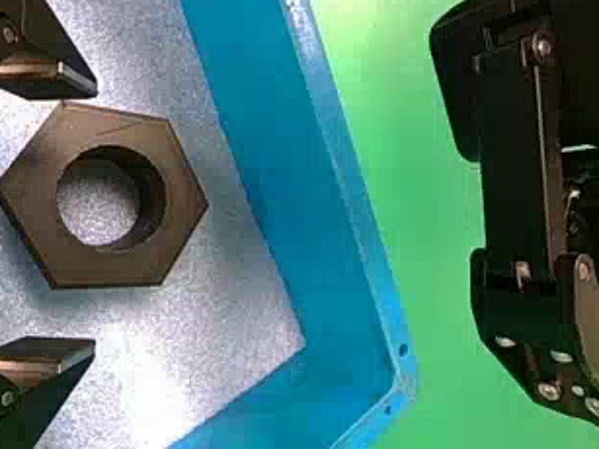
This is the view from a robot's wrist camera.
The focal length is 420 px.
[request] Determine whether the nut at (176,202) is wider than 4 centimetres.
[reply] yes
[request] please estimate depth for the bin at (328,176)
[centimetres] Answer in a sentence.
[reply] The range from the camera to the bin at (328,176) is 23.5 centimetres.
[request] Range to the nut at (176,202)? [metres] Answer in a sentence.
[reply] Relative to the camera, the nut at (176,202) sits at a depth of 0.220 metres.
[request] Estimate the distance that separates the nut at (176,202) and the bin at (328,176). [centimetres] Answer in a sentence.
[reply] distance from the nut at (176,202) to the bin at (328,176) is roughly 8.3 centimetres
